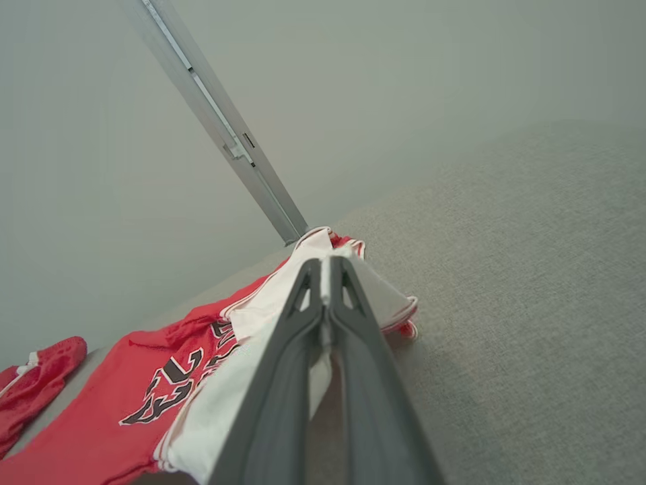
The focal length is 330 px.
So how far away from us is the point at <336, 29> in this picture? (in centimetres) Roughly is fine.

Approximately 55 cm

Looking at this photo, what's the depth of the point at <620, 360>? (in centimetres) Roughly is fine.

Approximately 19 cm

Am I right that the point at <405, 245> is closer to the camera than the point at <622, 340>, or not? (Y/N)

N

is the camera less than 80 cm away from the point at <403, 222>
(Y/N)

Y

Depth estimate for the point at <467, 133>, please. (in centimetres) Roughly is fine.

Approximately 67 cm

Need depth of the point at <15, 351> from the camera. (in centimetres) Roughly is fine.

Approximately 83 cm

